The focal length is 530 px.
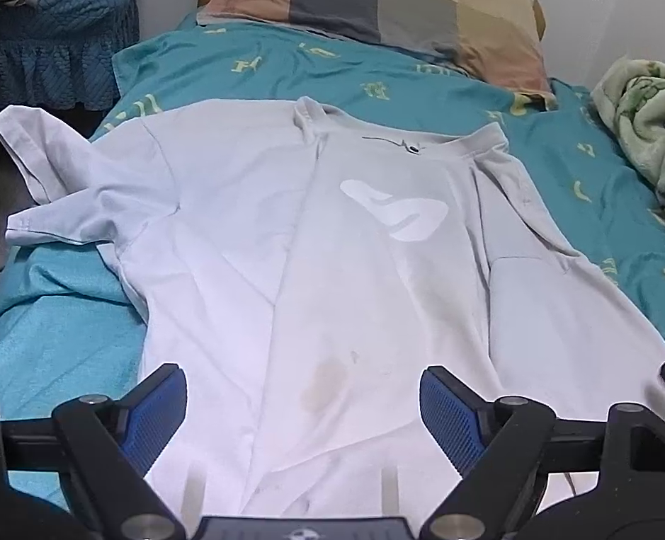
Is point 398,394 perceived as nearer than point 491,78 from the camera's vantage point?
Yes

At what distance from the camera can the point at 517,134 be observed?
0.781 metres

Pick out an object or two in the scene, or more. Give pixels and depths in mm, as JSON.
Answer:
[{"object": "teal bed sheet", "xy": [66, 343], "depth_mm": 292}]

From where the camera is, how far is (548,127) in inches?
34.23

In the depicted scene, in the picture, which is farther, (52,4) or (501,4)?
(501,4)

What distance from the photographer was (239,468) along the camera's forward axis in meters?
0.242

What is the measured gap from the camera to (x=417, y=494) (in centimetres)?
25.3

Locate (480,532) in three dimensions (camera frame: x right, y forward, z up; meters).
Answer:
(0.020, 0.062, -0.035)

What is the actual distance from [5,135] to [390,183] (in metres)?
0.364

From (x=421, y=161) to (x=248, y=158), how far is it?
194 millimetres

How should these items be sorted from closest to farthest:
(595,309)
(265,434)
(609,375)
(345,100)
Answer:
(265,434) < (609,375) < (595,309) < (345,100)

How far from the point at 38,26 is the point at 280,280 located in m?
0.810

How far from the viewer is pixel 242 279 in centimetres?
34.3

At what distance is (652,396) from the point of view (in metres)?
0.335

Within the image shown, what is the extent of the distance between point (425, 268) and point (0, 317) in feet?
1.050

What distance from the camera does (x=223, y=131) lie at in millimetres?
503

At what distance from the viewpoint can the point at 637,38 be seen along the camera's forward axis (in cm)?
119.6

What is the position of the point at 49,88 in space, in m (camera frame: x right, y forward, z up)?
(-0.553, 0.889, 0.355)
